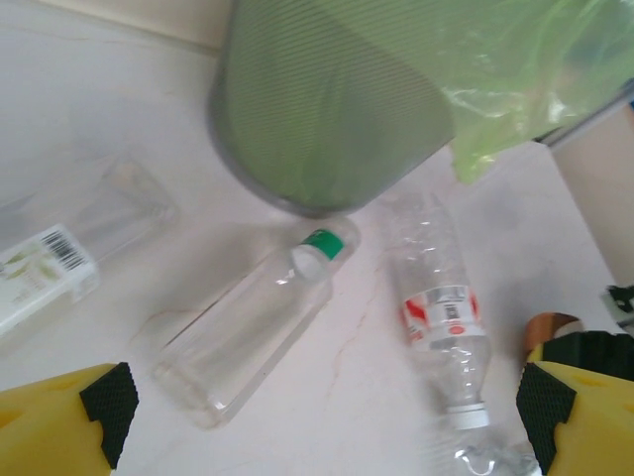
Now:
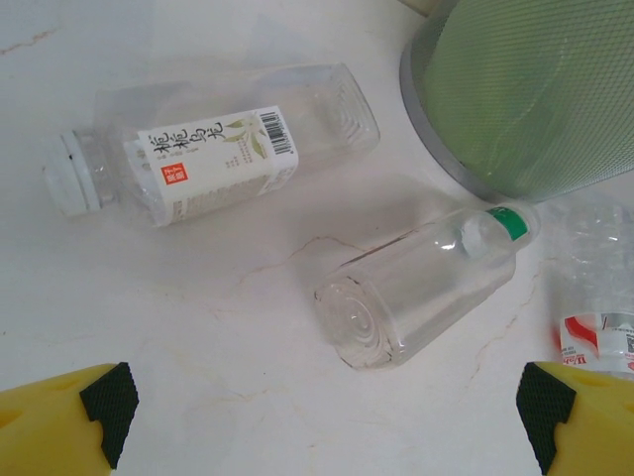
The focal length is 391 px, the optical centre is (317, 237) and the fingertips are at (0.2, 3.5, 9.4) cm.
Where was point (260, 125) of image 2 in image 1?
[43, 250]
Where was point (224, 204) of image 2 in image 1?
[39, 326]
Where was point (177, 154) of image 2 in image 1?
out of view
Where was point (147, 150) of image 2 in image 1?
out of view
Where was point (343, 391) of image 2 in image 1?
[207, 447]
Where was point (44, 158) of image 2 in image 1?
out of view
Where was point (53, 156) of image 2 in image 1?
out of view
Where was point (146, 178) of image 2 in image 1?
out of view
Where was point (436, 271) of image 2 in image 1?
[254, 322]
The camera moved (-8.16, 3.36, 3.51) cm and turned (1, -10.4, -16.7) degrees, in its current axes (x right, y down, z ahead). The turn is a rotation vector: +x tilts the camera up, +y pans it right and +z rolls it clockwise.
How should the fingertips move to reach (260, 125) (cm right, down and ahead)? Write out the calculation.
Same point in image 1: (43, 250)
Lens distortion: small
With the camera's turn undone = (43, 250) rotated by (-1, 10.4, 16.7) degrees = (143, 193)
Shift in x = 143 - 260 = -117 px
Pixels from centre = 143 - 317 = -174 px
Depth = (focal length * move right - pixels from centre * move ahead) / shift = (391 * (-8.16) - (-174) * 3.51) / (-117) = (-3190.56 - (-610.74)) / (-117) = -2579.82 / (-117) = 22.0 cm
Right of the camera = (x - centre x) * depth / focal length = (260 - 317) * 22.0 / 391 = -3.2 cm
Down from the camera = (y - centre y) * depth / focal length = (125 - 237) * 22.0 / 391 = -6.3 cm
Offset = (right, down, depth) - fingertips = (-3.2, -6.3, 22.0) - (0.2, 3.5, 9.4) = (-3.4, -9.8, 12.6) cm
Between the fingers? no
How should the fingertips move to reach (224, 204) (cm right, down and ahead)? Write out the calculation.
Same point in image 1: (39, 326)
Lens distortion: small
With the camera's turn undone = (39, 326) rotated by (-1, 10.4, 16.7) degrees = (121, 258)
Shift in x = 121 - 224 = -103 px
Pixels from centre = 121 - 317 = -196 px
Depth = (focal length * move right - pixels from centre * move ahead) / shift = (391 * (-8.16) - (-196) * 3.51) / (-103) = (-3190.56 - (-687.96)) / (-103) = -2502.6 / (-103) = 24.3 cm
Right of the camera = (x - centre x) * depth / focal length = (224 - 317) * 24.3 / 391 = -5.8 cm
Down from the camera = (y - centre y) * depth / focal length = (204 - 237) * 24.3 / 391 = -2.1 cm
Offset = (right, down, depth) - fingertips = (-5.8, -2.1, 24.3) - (0.2, 3.5, 9.4) = (-6.0, -5.6, 14.9) cm
Between the fingers? no
